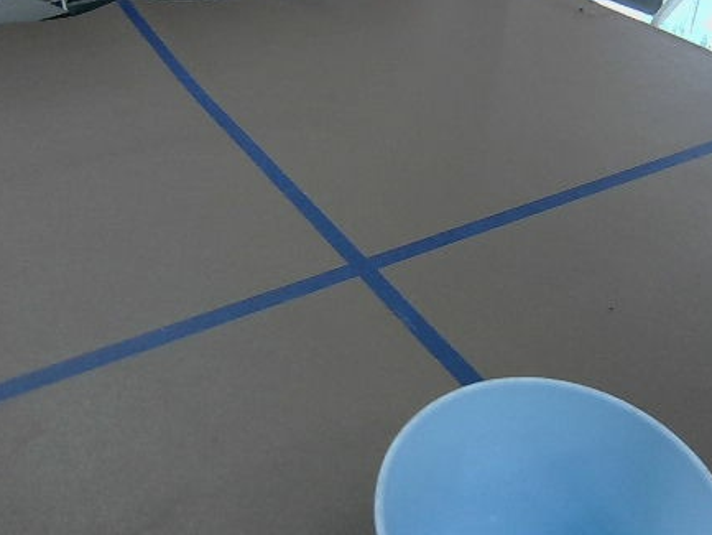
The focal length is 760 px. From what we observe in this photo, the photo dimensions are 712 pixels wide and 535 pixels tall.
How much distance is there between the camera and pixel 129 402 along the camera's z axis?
298mm

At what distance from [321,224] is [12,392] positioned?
0.539 feet

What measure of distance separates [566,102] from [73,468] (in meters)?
0.406

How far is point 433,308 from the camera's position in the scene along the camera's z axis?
1.133 ft

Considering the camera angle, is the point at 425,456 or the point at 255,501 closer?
the point at 425,456

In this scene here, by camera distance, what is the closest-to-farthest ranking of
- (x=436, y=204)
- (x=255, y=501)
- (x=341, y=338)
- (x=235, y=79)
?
1. (x=255, y=501)
2. (x=341, y=338)
3. (x=436, y=204)
4. (x=235, y=79)

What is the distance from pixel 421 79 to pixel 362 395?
1.056 feet

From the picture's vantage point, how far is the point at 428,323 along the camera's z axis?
33.7 cm

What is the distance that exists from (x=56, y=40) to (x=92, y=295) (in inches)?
13.02

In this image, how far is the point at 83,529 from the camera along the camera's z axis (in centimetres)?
25.3

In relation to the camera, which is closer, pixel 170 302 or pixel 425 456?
pixel 425 456

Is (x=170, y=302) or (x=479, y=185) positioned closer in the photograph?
(x=170, y=302)

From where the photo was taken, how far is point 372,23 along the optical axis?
0.653 metres

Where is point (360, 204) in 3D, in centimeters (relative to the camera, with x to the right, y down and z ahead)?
(0.3, -3.4, 41.5)

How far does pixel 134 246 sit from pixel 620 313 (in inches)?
9.27

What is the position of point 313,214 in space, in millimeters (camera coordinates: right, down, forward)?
(-22, -28, 405)

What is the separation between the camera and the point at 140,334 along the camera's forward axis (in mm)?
328

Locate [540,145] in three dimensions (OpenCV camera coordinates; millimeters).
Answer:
(118, -78, 477)

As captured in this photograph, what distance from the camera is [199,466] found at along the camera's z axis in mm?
274

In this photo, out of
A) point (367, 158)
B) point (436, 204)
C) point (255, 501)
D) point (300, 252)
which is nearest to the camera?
point (255, 501)

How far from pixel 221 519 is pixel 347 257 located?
6.03 inches

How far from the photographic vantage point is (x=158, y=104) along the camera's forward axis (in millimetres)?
510

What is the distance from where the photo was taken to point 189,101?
51.6cm
